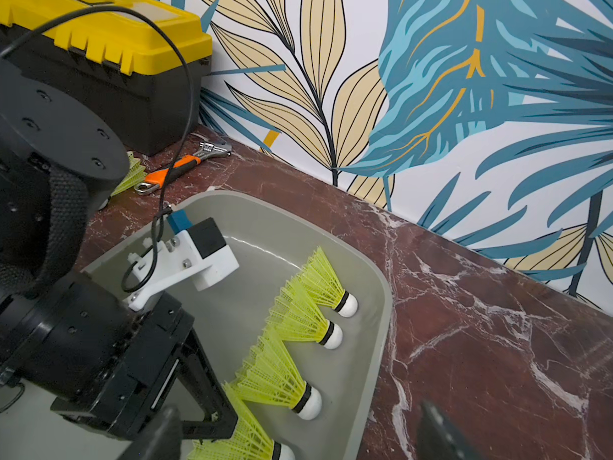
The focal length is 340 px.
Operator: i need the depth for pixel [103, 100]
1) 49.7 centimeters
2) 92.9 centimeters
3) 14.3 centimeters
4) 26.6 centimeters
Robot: 1) 49.7 centimeters
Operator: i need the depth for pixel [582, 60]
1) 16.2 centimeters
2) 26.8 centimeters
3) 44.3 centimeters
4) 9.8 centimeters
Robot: 3) 44.3 centimeters
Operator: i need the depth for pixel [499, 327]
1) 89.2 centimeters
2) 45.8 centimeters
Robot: 2) 45.8 centimeters
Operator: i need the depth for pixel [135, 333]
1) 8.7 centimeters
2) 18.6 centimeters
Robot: 2) 18.6 centimeters
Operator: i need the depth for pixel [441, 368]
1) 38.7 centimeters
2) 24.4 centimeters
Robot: 1) 38.7 centimeters
